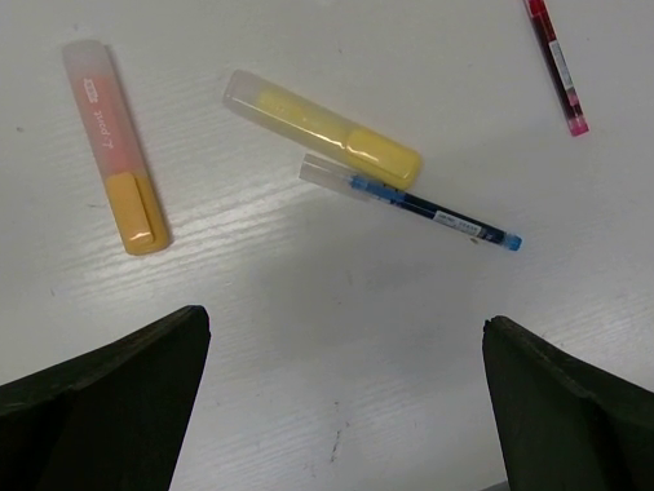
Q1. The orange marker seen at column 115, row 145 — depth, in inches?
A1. 10.8 inches

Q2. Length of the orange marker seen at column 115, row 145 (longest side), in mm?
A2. 122 millimeters

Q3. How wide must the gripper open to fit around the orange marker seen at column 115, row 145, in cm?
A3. 2.4 centimeters

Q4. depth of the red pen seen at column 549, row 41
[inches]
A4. 12.0 inches

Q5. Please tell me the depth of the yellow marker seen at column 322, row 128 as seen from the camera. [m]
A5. 0.288 meters

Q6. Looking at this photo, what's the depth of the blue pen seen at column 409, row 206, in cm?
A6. 30.2 centimeters

